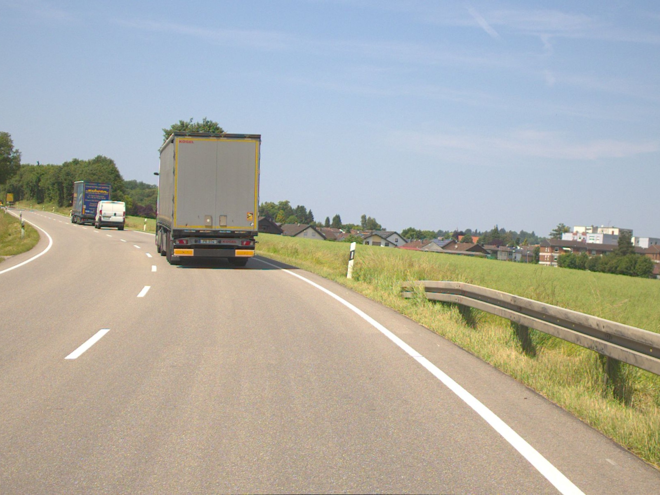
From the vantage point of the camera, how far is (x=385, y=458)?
921 cm

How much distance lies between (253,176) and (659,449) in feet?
104

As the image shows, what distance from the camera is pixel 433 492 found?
7.99 meters

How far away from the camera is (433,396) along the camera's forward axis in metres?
12.4

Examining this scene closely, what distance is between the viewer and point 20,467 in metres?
8.68

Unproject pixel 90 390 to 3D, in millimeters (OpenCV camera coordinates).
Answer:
(-2135, 1262, 12577)

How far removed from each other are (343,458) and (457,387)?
4.07 meters

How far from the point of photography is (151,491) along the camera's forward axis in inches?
315

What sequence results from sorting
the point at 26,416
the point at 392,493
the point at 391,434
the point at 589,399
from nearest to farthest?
the point at 392,493
the point at 391,434
the point at 26,416
the point at 589,399

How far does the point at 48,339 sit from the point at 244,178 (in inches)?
918

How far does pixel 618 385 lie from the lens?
486 inches

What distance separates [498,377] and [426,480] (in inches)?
228

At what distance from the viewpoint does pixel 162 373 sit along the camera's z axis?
549 inches

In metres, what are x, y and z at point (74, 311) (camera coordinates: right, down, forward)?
(-4.07, 1.01, 22.47)

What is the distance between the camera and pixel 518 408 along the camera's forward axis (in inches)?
458

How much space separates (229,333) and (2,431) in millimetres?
8704

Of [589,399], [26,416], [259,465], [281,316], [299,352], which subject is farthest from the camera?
[281,316]

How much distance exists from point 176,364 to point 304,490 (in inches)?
275

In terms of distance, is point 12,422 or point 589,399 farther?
point 589,399

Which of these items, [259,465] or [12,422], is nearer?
[259,465]

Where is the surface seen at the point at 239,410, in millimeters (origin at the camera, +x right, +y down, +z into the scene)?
(-738, 1319, 11510)

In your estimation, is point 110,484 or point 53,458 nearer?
point 110,484

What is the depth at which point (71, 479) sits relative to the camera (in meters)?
8.36
